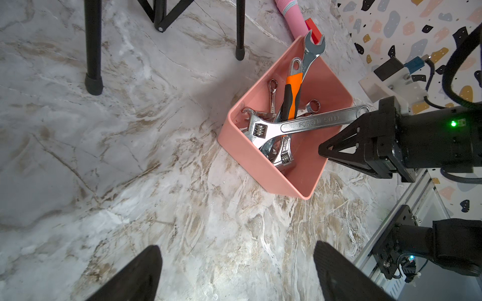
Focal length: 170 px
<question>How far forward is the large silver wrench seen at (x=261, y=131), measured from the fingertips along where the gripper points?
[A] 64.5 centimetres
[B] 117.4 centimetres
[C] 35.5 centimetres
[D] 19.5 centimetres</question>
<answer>[D]</answer>
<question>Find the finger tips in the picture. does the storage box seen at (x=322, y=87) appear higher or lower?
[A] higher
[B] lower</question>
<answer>[A]</answer>
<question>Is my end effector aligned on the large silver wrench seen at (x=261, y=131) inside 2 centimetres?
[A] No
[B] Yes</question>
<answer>[A]</answer>
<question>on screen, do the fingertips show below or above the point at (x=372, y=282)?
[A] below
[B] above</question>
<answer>[B]</answer>
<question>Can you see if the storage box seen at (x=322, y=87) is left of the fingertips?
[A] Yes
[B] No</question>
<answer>[B]</answer>
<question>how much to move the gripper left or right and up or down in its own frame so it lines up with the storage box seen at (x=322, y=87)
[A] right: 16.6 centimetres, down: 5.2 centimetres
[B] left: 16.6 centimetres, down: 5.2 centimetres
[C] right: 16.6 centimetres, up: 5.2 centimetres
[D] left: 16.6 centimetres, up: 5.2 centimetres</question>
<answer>[C]</answer>
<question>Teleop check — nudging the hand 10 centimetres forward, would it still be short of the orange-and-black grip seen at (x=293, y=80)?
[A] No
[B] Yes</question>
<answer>[B]</answer>
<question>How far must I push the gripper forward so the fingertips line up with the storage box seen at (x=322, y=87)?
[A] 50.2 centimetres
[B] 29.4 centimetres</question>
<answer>[B]</answer>
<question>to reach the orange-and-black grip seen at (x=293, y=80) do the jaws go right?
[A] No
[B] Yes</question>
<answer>[B]</answer>
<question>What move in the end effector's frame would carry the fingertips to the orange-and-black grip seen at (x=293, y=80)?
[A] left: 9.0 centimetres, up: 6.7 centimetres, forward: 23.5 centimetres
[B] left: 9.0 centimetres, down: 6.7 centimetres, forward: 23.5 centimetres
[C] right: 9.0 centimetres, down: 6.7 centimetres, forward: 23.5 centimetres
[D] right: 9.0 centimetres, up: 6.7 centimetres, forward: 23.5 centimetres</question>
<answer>[D]</answer>
